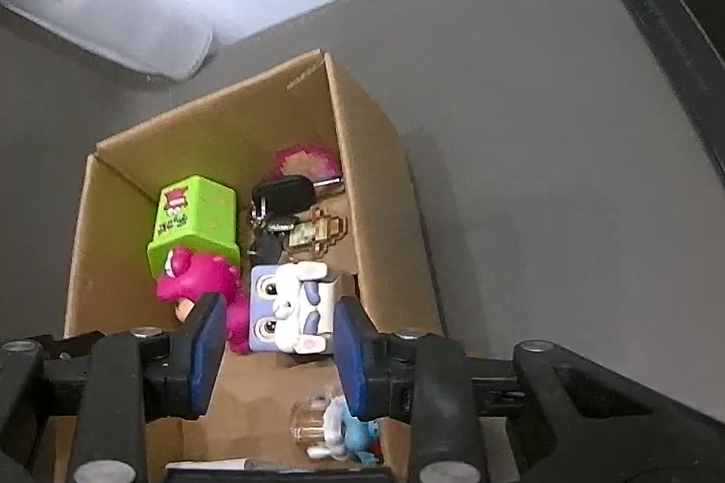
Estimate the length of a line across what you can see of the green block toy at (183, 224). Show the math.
Real size ≈ 4.5 cm
Opposite edges: (154, 227), (235, 221)
Size in pixels = √((235 - 154)² + (227 - 221)²) = 81 px
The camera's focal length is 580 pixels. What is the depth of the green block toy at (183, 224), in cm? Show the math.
Depth = focal length · real size / size in pixels = 580 · 4.5 / 81 = 32.2 cm
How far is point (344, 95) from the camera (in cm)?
25.9
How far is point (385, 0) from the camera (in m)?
0.417
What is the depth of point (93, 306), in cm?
27.7
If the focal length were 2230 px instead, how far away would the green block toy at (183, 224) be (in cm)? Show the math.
Depth = focal length · real size / size in pixels = 2230 · 4.5 / 81 = 123.9 cm
